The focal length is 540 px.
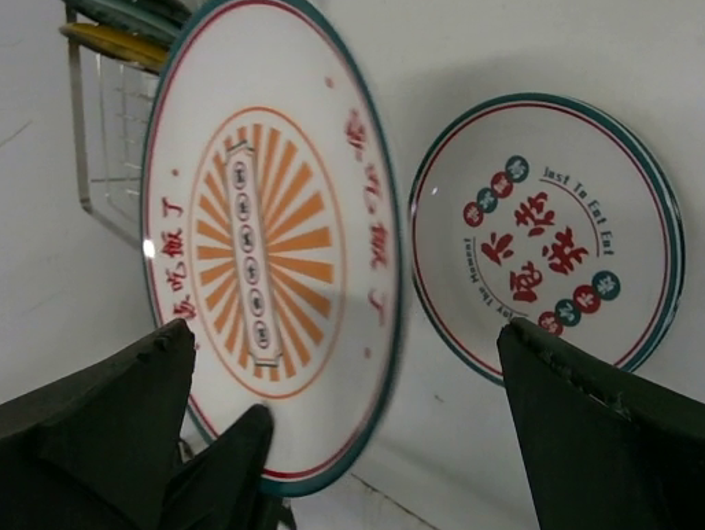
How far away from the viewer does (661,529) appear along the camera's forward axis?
7.3 cm

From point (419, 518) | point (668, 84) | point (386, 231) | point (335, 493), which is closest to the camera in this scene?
point (386, 231)

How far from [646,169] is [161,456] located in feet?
0.80

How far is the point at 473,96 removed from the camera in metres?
0.35

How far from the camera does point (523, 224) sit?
0.32 metres

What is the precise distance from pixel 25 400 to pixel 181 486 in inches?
5.09

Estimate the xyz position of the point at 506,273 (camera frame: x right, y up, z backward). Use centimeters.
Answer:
(9.6, -0.5, -33.5)

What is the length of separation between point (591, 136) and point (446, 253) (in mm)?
124

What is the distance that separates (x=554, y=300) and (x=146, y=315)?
782mm

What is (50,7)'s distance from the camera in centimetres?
76.5

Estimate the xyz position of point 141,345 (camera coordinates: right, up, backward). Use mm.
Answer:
(-47, -18, -120)

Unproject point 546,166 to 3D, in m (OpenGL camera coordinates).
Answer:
(0.110, 0.055, -0.302)

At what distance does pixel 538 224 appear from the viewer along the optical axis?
31.4 centimetres

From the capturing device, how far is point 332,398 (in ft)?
0.55

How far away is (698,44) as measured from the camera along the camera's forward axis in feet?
0.81

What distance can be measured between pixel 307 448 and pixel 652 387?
115 mm

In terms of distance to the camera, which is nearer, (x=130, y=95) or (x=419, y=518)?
(x=419, y=518)

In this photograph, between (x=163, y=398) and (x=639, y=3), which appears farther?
(x=639, y=3)

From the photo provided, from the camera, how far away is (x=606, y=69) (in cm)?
28.2

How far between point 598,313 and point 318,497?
385mm

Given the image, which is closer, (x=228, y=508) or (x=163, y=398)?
(x=163, y=398)

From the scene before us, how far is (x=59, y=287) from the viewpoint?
0.84 metres

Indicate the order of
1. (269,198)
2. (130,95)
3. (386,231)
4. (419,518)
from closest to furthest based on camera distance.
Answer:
(386,231) → (269,198) → (419,518) → (130,95)
